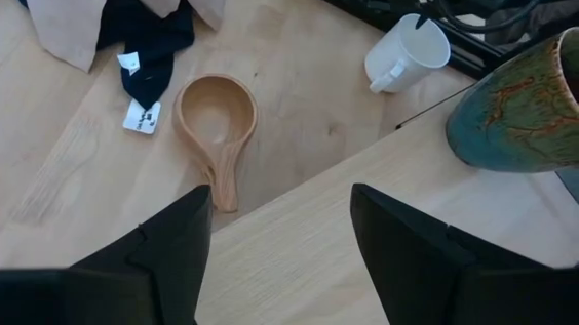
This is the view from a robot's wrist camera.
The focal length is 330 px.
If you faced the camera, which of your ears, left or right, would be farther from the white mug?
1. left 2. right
2.

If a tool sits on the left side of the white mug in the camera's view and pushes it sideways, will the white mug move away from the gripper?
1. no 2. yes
2.

